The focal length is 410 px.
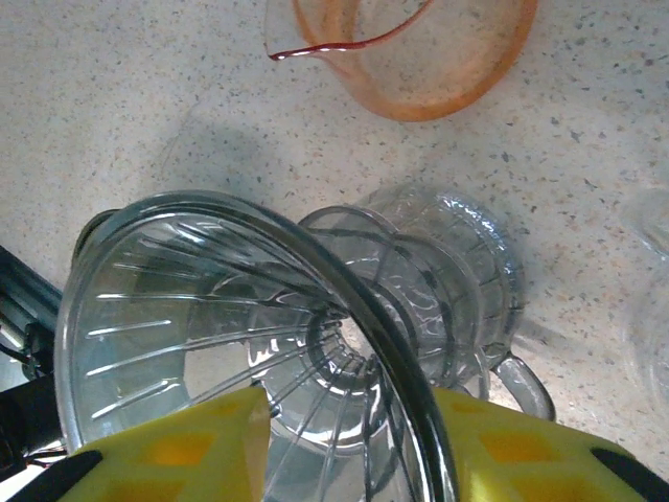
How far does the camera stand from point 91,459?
0.061m

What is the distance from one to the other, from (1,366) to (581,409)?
61.0 centimetres

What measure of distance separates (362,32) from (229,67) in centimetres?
9.9

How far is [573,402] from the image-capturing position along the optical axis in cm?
20.8

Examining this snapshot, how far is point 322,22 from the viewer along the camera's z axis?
24.0 cm

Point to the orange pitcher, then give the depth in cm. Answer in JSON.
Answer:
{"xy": [418, 63], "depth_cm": 21.9}

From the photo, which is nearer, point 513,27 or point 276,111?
point 513,27

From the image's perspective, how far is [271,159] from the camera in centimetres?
27.2

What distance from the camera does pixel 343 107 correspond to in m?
0.242

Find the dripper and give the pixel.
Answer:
[210, 315]

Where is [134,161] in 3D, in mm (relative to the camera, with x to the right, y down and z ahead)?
(-166, -77, 335)

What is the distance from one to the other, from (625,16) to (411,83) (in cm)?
9.7

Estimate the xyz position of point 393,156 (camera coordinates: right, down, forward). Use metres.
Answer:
(0.033, -0.056, 0.233)

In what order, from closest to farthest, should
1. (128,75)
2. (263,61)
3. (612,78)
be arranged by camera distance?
1. (612,78)
2. (263,61)
3. (128,75)

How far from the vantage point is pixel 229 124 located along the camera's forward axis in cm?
28.4

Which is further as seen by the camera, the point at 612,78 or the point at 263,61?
the point at 263,61

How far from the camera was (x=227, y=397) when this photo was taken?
8.3 centimetres

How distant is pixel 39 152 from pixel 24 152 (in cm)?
2.6

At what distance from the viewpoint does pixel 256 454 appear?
82mm
